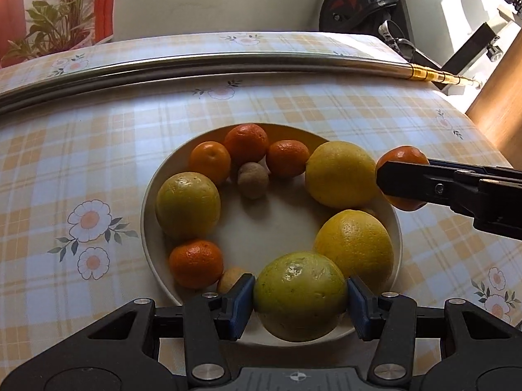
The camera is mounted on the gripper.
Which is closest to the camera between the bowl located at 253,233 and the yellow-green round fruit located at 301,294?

Comparing the bowl located at 253,233 with the yellow-green round fruit located at 301,294, the nearer to the camera is the yellow-green round fruit.

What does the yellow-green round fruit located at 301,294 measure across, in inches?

Edge to edge, the yellow-green round fruit located at 301,294 spans 1.5 inches.

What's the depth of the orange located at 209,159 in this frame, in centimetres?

The orange located at 209,159 lies at roughly 21.5 centimetres from the camera.

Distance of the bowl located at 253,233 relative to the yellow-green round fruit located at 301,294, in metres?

In the real scene, the yellow-green round fruit located at 301,294 and the bowl located at 253,233 are separated by 0.110 metres, point to point.

